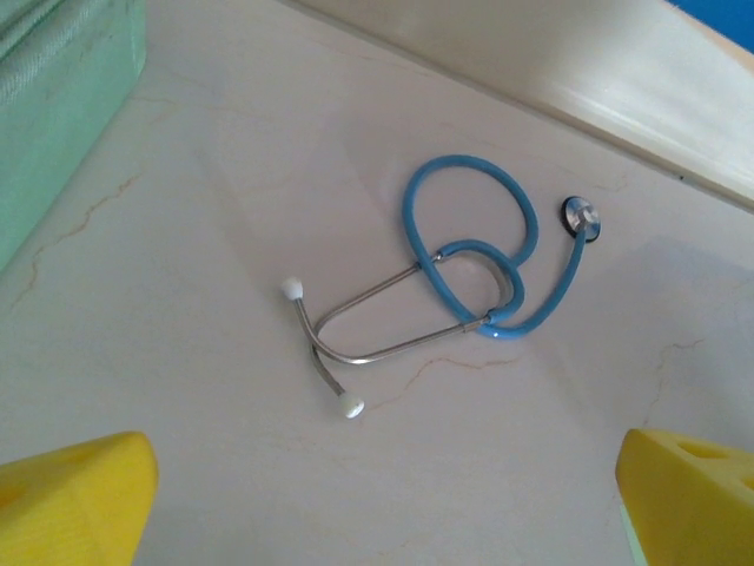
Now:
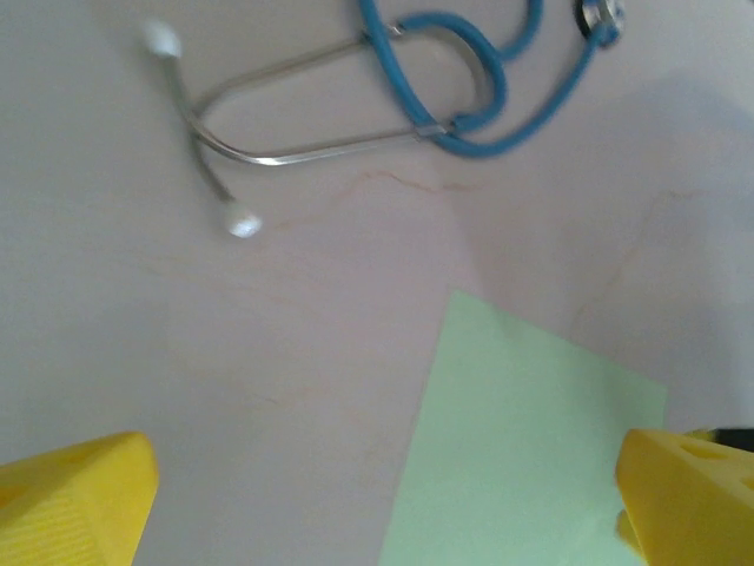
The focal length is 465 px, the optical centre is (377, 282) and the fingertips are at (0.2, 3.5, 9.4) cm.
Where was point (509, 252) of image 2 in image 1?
[547, 410]
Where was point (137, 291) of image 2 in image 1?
[279, 466]
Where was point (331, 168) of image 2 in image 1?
[405, 360]
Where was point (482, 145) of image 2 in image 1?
[512, 328]
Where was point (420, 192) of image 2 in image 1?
[469, 370]
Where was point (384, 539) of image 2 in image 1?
out of view
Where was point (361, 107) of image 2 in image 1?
[421, 314]
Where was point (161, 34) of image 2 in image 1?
[295, 286]
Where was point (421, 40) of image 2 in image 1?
[455, 260]
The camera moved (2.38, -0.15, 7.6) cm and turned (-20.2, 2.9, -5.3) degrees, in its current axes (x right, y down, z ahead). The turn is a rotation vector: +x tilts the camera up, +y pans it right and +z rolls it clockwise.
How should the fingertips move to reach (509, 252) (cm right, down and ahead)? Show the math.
Match in image 1: (547, 410)
Lens distortion: small
Without the rotation = (547, 410) rotated by (20.2, -2.9, 5.3) degrees = (510, 256)
Disparity in y = 256 - 252 = 4 px, too small to triangulate
Depth by eye: about 26.1 cm
Right of the camera = (x - centre x) * depth / focal length = (509 - 377) * 26.1 / 465 = 7.4 cm
Down from the camera = (y - centre y) * depth / focal length = (252 - 282) * 26.1 / 465 = -1.7 cm
From the fingertips = (right, down, depth) - fingertips = (7.4, -1.7, 26.1) - (0.2, 3.5, 9.4) = (7.2, -5.2, 16.7) cm
Would the fingertips close on that exact spot? no
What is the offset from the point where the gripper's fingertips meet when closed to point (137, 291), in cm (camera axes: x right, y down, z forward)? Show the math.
Match in image 1: (279, 466)
Lens distortion: small
Without the rotation = (279, 466) rotated by (20.2, -2.9, 5.3) degrees = (253, 284)
Disparity in x = 253 - 137 = 116 px
Pixels from centre = 253 - 377 = -124 px
Depth = (focal length * move right - pixels from centre * move ahead) / disparity = (465 * 2.38 - (-124) * 7.6) / 116 = (1106.7 - (-942.4)) / 116 = 2049.1 / 116 = 17.7 cm
Right of the camera = (x - centre x) * depth / focal length = (137 - 377) * 17.7 / 465 = -9.1 cm
Down from the camera = (y - centre y) * depth / focal length = (291 - 282) * 17.7 / 465 = 0.3 cm
From the fingertips = (right, down, depth) - fingertips = (-9.1, 0.3, 17.7) - (0.2, 3.5, 9.4) = (-9.3, -3.2, 8.3) cm
Would the fingertips close on that exact spot? no
